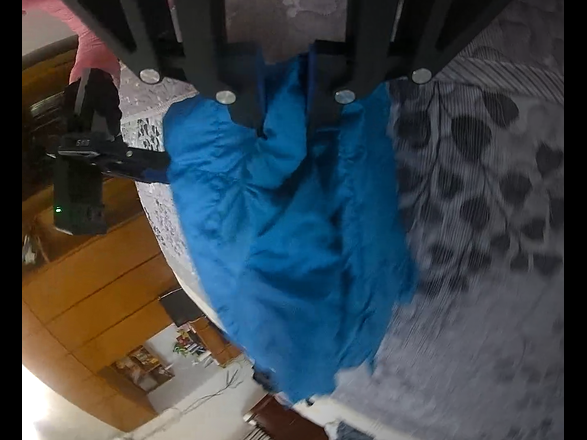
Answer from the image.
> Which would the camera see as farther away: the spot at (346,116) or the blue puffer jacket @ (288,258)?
blue puffer jacket @ (288,258)
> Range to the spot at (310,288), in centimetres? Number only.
12.9
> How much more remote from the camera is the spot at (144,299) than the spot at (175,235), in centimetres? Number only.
115.1
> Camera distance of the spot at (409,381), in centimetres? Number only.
25.0
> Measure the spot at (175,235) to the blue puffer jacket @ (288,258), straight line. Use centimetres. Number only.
60.5
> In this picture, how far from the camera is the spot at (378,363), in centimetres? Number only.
27.8
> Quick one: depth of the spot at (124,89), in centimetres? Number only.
49.2
